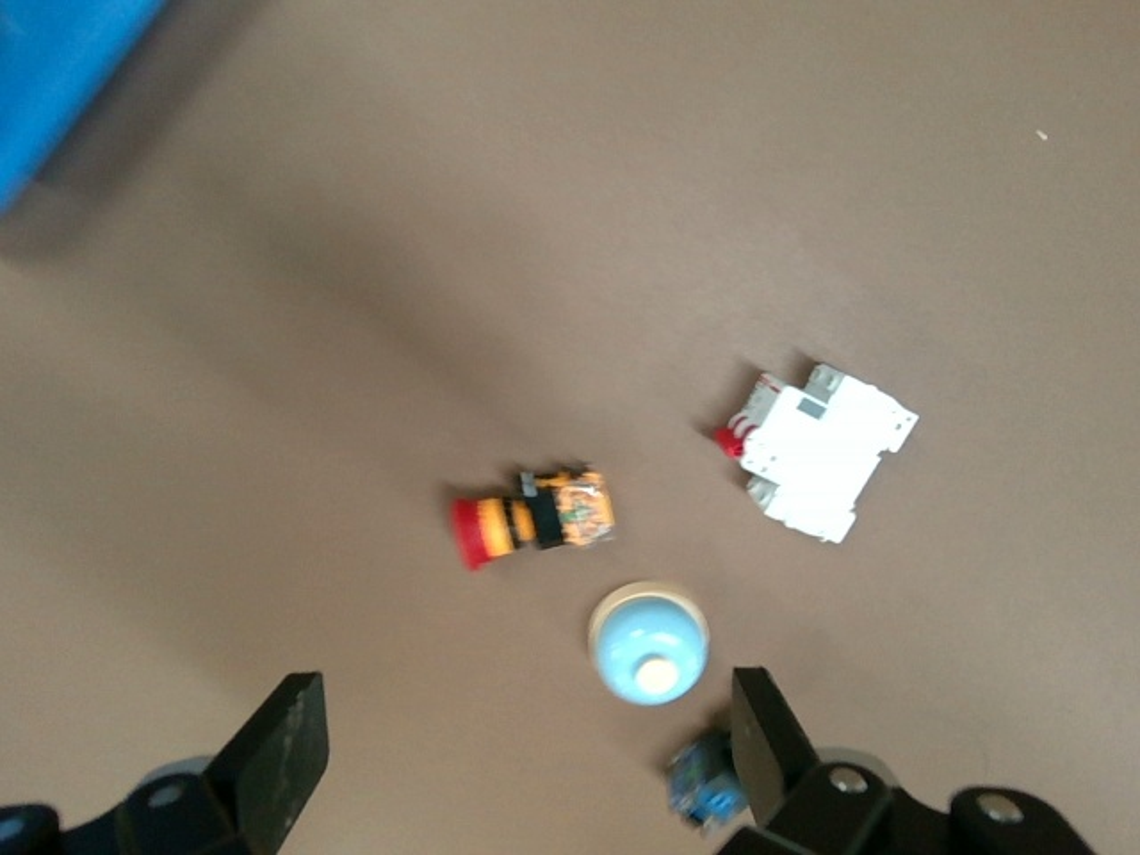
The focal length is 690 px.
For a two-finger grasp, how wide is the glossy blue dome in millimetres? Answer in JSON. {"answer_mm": 61}
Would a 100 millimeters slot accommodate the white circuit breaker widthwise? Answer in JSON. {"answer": true}
